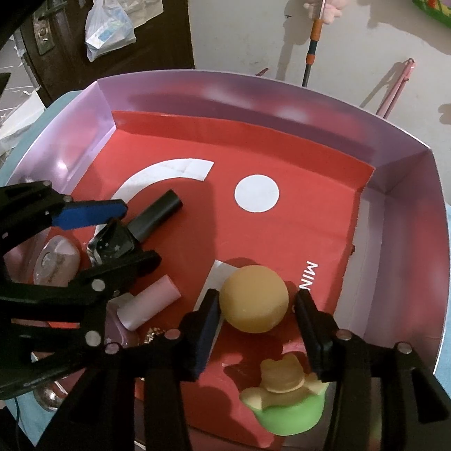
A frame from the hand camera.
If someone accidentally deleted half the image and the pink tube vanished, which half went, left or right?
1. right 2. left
2.
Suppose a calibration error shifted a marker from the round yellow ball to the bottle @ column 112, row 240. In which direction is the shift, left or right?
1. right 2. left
2.
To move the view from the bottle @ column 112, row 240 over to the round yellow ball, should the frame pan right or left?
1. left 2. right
2.
